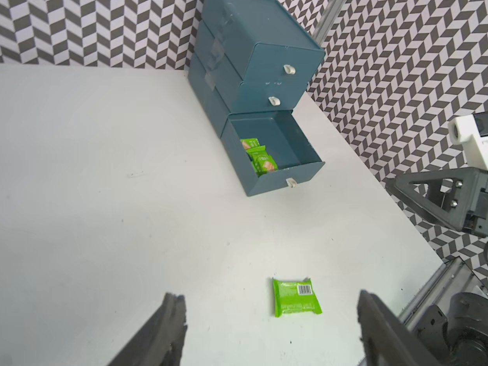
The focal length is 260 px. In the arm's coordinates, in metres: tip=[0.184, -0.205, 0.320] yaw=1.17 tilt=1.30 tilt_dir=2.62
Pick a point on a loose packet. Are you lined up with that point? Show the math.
Loose packet: at (296, 297)
Going straight down, the gripper lands: below the image
Offset right in the image ≈ 0.202 m
Offset up in the image ≈ 0.119 m
Image right, in the arm's axes = (cos(yaw), sin(yaw)) = (cos(1.17), sin(1.17)) = (0.390, 0.921)
Image up, in the arm's axes = (-sin(yaw), cos(yaw)) = (-0.921, 0.390)
Move = offset right × image right + offset up × image up = 0.202 × (0.390, 0.921) + 0.119 × (-0.921, 0.390) = (-0.031, 0.232) m
Target = tip + move = (0.184, -0.205) + (-0.031, 0.232) = (0.153, 0.027) m
Distance to move = √((-0.031)² + 0.232²) = 0.234 m
Lined up (within 0.02 m)? 0.234 ≥ 0.02, so no
